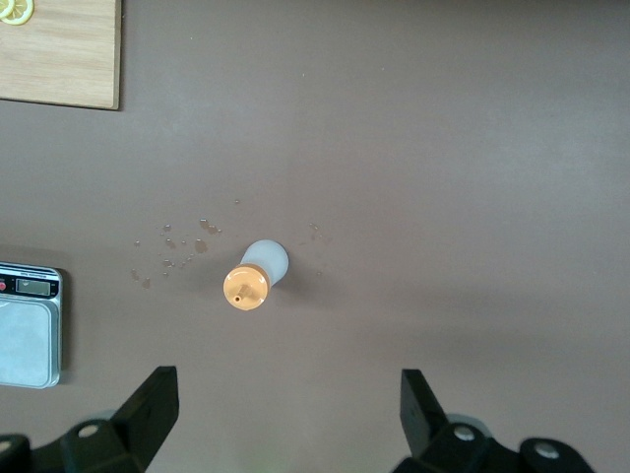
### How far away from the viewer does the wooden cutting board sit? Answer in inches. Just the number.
21.9

